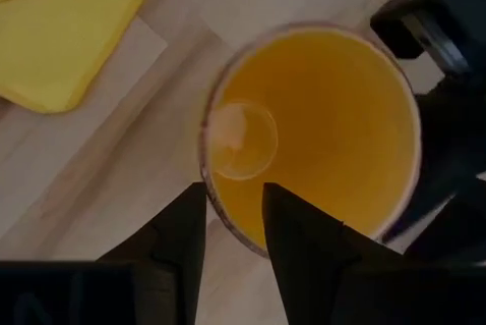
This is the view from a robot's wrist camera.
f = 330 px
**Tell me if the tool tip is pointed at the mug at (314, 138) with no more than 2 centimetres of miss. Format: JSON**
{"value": false}

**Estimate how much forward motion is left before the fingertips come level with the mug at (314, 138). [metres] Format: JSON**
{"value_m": 0.051}

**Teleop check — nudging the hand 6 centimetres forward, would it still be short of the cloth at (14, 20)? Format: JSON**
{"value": true}

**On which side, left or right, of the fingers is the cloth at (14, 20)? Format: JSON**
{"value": "left"}

